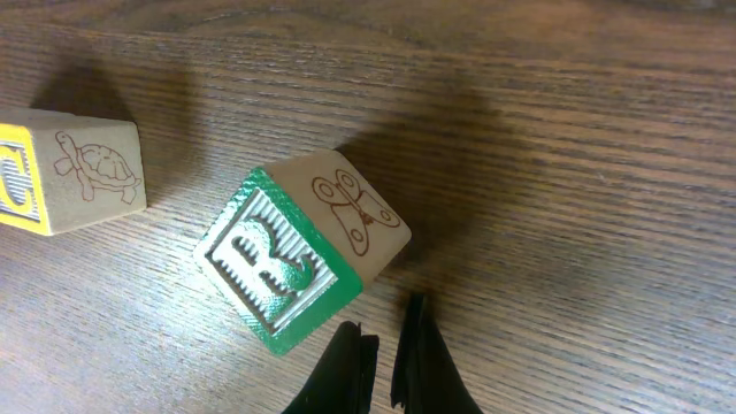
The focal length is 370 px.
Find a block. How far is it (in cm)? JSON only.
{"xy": [305, 236], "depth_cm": 6.7}
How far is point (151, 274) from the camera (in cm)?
13.6
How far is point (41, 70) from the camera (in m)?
0.131
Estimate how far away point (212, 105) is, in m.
0.106
